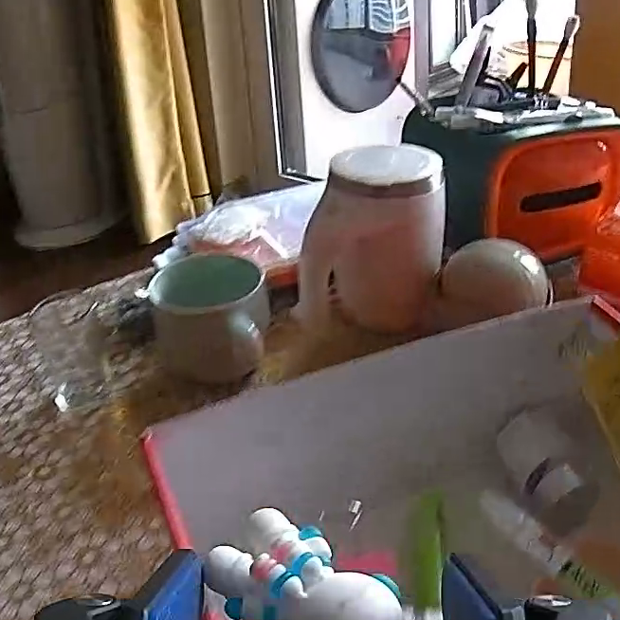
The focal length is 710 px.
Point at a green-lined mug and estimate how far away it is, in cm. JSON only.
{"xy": [209, 319], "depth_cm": 48.5}
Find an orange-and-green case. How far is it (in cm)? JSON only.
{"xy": [530, 182], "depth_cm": 56.0}
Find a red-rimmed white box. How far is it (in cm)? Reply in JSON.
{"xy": [331, 428], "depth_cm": 38.1}
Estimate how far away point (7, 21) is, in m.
1.42
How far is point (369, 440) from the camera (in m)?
0.40
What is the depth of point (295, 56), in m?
1.74
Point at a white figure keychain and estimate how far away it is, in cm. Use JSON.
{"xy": [331, 604], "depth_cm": 13.8}
